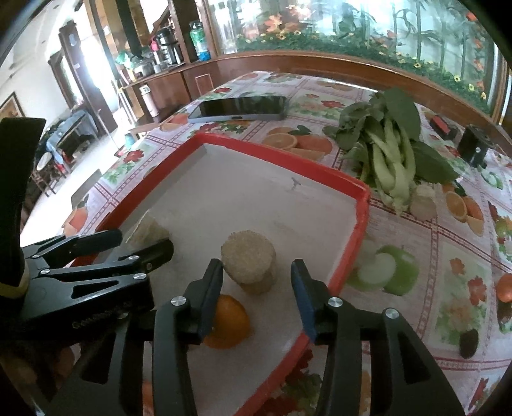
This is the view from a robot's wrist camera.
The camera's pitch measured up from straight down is 37 deg.
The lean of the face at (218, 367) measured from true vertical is 89 deg.
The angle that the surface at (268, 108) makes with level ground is 1 deg.
